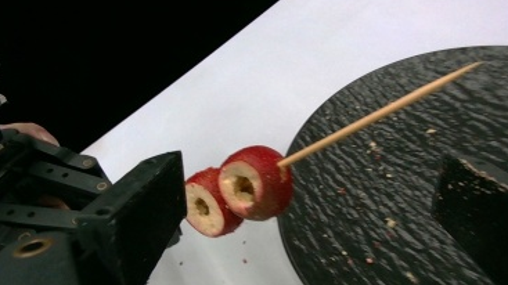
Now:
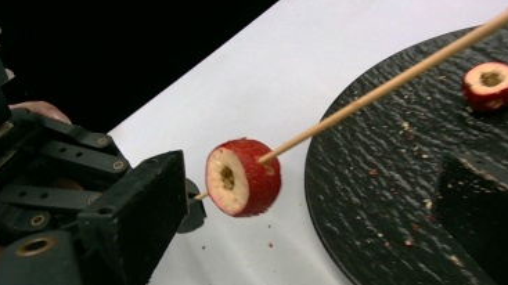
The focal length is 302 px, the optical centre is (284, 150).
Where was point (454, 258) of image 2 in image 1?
[410, 274]
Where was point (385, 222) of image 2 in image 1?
[350, 239]
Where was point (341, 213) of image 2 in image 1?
[309, 231]
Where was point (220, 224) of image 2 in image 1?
[196, 242]
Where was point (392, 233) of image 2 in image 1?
[355, 250]
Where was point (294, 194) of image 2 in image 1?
hidden
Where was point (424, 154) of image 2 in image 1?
[388, 173]
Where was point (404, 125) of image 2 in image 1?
[372, 144]
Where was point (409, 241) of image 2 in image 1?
[370, 258]
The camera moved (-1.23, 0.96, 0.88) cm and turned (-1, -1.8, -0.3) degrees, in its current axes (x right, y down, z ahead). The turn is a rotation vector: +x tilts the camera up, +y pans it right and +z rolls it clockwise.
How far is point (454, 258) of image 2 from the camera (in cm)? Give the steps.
In image 1: (410, 274)
Lens distortion: small
Without the rotation = (410, 274) rotated by (1, 1.8, 0.3) degrees = (420, 270)
Parallax in x = 420 - 454 = -34 px
Pixels from centre = 420 - 284 = 136 px
Depth = (focal length · move right - pixels from centre · move ahead) / parallax = (302 · (-1.23) - 136 · 0.88) / (-34) = (-371.46 - 119.68) / (-34) = -491.14 / (-34) = 14.4 cm
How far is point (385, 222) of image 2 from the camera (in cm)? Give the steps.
In image 1: (350, 239)
Lens distortion: small
Without the rotation = (350, 239) rotated by (1, 1.8, 0.3) degrees = (359, 234)
Parallax in x = 359 - 385 = -26 px
Pixels from centre = 359 - 284 = 75 px
Depth = (focal length · move right - pixels from centre · move ahead) / parallax = (302 · (-1.23) - 75 · 0.88) / (-26) = (-371.46 - 66) / (-26) = -437.46 / (-26) = 16.8 cm
